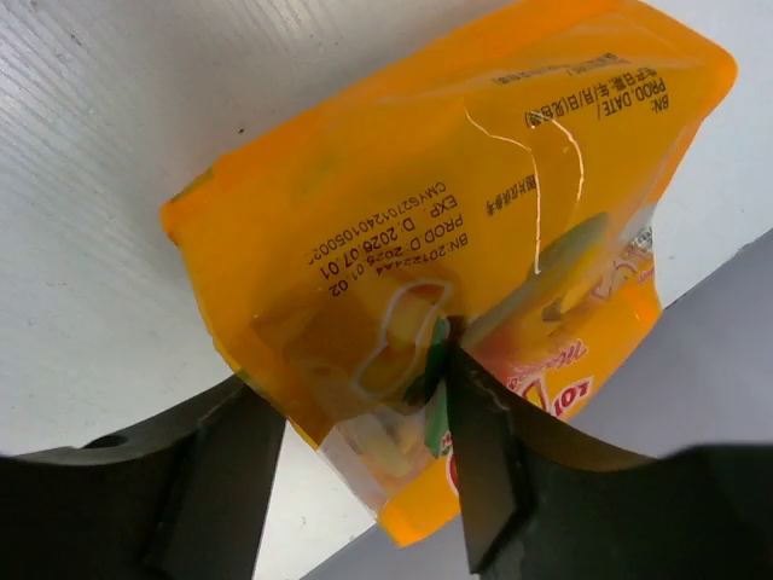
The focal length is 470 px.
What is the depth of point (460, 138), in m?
0.095
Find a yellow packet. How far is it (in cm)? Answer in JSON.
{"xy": [481, 184], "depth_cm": 9.8}
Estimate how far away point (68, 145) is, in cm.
12.3
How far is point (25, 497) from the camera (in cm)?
4.1
